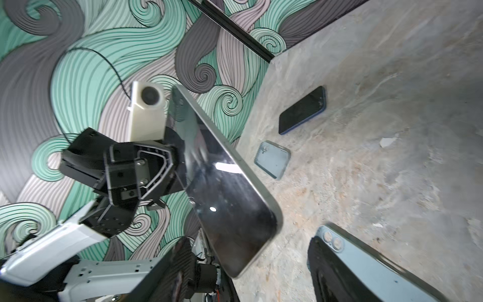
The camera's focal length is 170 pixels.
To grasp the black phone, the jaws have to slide right.
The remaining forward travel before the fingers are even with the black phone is 35 centimeters.
